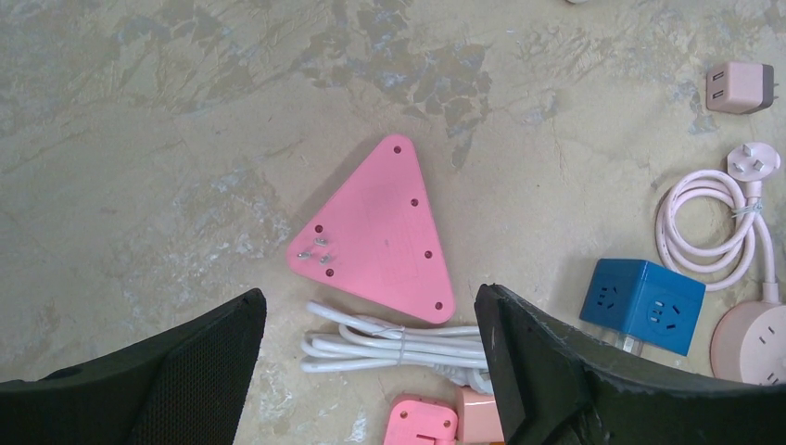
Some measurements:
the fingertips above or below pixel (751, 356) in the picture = above
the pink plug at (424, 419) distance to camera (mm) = 315
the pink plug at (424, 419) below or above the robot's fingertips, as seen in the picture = below
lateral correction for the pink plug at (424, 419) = right
